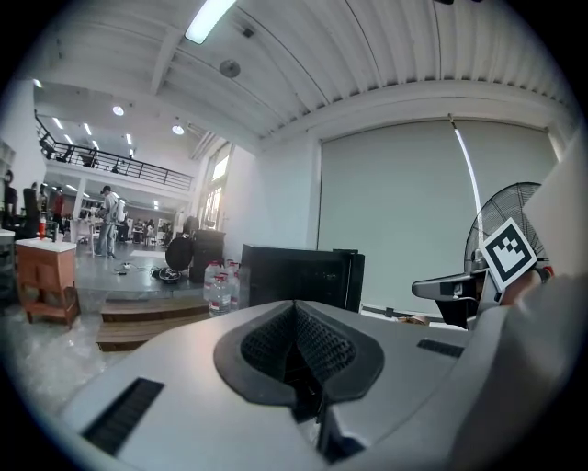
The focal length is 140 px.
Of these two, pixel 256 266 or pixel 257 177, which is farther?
pixel 257 177

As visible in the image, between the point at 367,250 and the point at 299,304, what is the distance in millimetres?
1621

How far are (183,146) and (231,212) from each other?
16.660ft

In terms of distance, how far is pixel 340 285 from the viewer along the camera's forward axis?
0.55 metres

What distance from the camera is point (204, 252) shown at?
215.9 cm

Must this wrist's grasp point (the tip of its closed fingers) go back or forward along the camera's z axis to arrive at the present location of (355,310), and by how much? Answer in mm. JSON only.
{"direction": "forward", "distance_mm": 396}

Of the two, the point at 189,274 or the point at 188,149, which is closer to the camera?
the point at 189,274

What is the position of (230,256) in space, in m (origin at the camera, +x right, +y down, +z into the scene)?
(-1.334, 0.452, 2.739)

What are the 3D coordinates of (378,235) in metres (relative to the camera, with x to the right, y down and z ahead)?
(0.958, 0.015, 1.421)

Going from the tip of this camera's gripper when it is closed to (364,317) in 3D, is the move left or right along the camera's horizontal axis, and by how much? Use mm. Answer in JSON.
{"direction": "right", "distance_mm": 38}

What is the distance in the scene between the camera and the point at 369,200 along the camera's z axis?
151.5cm

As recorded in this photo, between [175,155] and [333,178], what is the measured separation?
6.62 metres

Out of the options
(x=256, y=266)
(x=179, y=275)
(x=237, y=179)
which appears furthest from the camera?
(x=237, y=179)

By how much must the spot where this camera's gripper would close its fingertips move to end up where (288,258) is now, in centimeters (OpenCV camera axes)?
(-2.5, 2.6, 35.3)

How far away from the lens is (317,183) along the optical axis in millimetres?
1886

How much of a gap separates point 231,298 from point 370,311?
169.6 cm

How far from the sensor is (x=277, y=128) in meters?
2.19

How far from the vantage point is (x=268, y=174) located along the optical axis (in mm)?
2315

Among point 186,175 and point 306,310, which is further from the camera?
point 186,175

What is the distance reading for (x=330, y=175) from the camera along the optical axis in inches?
73.23

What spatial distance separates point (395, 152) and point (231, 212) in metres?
3.15

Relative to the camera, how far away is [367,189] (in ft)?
5.06

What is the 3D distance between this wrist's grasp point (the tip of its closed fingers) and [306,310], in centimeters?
1.5

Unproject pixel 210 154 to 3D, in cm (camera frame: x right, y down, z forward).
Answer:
(-387.6, -376.7, 538.7)

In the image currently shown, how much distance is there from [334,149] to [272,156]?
112.3 centimetres

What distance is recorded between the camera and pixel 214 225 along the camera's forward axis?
11.698ft

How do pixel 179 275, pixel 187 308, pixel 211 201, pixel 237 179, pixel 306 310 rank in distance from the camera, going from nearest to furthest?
pixel 306 310, pixel 187 308, pixel 179 275, pixel 237 179, pixel 211 201
